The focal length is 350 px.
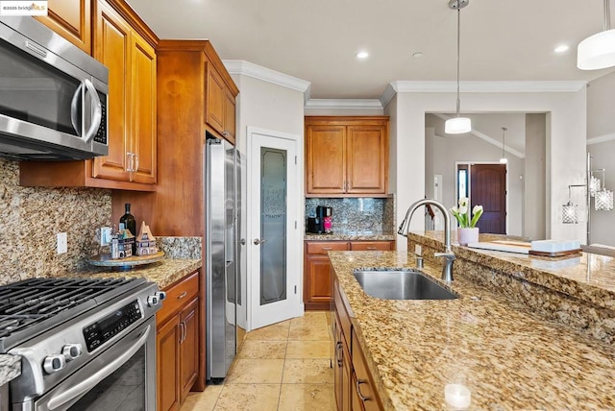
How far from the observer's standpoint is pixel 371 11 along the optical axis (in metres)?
2.53

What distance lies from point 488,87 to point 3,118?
435 centimetres

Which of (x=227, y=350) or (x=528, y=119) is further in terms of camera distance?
(x=528, y=119)

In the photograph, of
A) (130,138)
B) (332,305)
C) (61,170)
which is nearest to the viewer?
(61,170)

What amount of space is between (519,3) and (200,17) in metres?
2.32

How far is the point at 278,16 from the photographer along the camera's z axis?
2.61 m

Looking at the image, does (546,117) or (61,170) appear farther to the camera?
(546,117)

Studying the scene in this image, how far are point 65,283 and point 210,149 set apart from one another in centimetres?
118

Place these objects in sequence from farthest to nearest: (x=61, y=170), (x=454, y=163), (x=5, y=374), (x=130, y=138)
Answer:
(x=454, y=163) → (x=130, y=138) → (x=61, y=170) → (x=5, y=374)

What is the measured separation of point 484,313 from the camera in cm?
120

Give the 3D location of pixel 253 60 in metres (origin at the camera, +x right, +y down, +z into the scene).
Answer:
(-0.53, -1.42, 3.37)

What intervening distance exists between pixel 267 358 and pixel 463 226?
75.3 inches

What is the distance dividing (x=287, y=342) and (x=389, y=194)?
2171mm

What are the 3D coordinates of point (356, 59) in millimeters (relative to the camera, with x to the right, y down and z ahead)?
(482, -1428, 3367)

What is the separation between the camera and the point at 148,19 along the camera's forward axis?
2684 mm

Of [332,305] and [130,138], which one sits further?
[332,305]

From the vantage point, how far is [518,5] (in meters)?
2.46

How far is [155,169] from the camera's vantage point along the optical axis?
2312mm

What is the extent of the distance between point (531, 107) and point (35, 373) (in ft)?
15.8

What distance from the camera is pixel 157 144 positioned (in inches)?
92.9

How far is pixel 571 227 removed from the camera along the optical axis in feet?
13.0

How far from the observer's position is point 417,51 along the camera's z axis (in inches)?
126

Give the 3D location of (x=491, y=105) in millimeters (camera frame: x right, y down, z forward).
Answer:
(2151, -1174, 4039)
